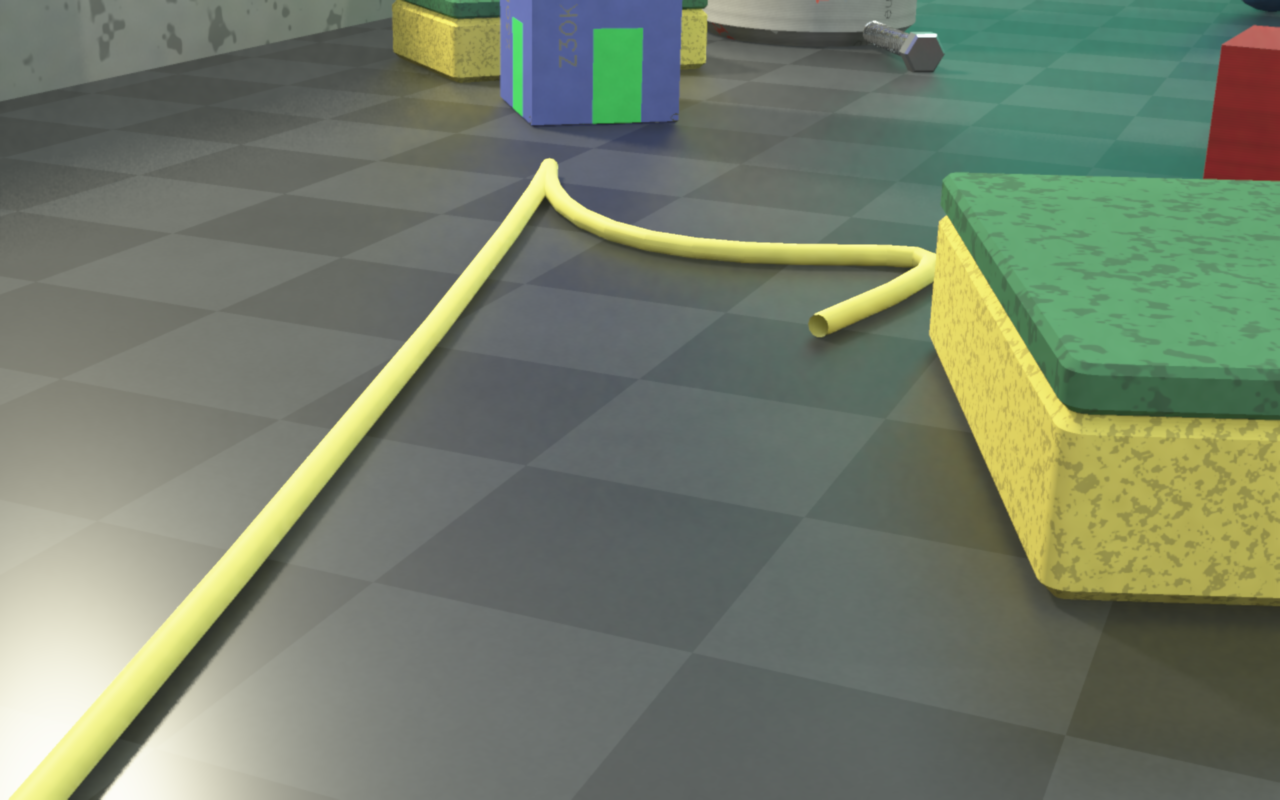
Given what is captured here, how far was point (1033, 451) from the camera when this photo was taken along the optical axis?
7.90 inches

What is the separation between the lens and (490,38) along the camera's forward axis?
0.517 metres

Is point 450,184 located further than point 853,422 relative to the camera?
Yes

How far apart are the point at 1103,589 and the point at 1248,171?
0.238m

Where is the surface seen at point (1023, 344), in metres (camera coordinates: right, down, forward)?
(0.048, -0.007, 0.213)

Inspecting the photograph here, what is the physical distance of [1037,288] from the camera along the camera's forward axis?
213mm

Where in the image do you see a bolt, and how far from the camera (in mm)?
(910, 47), 554 mm

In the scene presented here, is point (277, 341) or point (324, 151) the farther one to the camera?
point (324, 151)

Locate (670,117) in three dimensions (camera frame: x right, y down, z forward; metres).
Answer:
(0.008, -0.077, 0.463)

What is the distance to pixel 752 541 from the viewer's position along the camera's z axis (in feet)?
0.686

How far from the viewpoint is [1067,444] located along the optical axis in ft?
0.618

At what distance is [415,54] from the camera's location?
54.3 cm

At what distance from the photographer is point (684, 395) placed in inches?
10.17

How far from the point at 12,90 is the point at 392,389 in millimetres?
280

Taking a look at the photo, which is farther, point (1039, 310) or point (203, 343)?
point (203, 343)

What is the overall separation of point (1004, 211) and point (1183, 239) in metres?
0.027

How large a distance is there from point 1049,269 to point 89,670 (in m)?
0.128

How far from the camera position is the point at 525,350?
277mm
